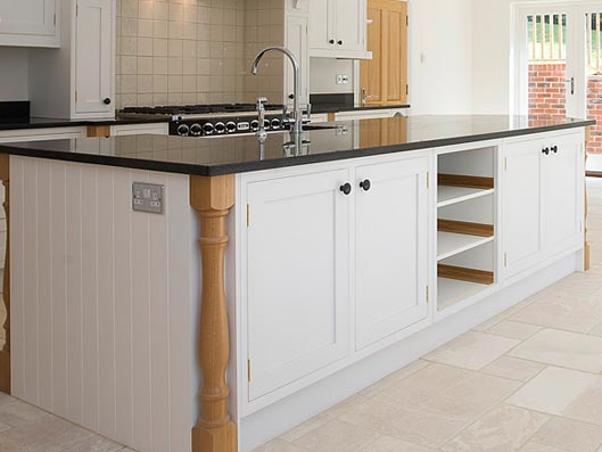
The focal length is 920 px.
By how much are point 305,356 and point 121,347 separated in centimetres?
52

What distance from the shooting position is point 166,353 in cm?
251

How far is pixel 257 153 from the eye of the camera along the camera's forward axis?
2633mm

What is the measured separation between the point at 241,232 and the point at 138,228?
0.98 ft

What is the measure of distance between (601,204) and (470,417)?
5306 mm

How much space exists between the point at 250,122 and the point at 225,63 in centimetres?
104

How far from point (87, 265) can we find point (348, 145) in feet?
2.87

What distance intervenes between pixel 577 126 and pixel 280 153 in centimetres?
246

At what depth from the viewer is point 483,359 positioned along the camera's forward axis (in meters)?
3.36

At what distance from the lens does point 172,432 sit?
2530 mm

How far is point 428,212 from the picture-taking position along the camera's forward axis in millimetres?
3265

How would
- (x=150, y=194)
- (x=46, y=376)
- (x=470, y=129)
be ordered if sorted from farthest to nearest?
(x=470, y=129) → (x=46, y=376) → (x=150, y=194)

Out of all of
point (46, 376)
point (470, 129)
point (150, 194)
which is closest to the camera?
point (150, 194)

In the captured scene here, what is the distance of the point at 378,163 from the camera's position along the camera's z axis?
2969mm

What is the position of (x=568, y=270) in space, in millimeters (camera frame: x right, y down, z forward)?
(1429, 237, 4766)

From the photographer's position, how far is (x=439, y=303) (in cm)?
356

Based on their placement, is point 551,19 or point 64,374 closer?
point 64,374

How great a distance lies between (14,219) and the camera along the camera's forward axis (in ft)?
10.0

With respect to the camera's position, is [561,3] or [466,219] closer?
[466,219]

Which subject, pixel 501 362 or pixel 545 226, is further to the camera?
pixel 545 226

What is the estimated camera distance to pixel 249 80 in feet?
22.9

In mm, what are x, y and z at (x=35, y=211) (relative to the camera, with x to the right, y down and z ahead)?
(-787, -43, 2940)

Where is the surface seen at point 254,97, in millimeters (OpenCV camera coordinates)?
(-328, -949, 6933)
